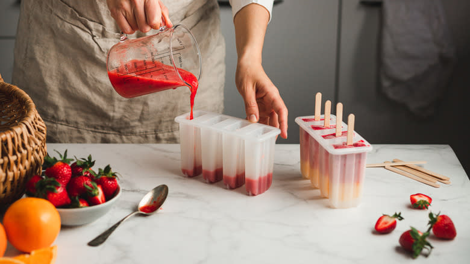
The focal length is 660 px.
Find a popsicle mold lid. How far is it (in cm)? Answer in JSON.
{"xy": [229, 125], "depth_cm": 97.1}
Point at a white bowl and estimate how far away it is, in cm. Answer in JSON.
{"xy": [86, 212], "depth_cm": 83.1}
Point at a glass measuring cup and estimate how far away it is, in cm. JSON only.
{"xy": [155, 63], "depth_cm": 94.0}
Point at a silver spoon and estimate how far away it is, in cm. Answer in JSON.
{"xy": [142, 208], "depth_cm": 89.8}
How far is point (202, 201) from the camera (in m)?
0.929
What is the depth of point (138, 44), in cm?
96.0
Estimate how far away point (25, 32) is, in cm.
123.1
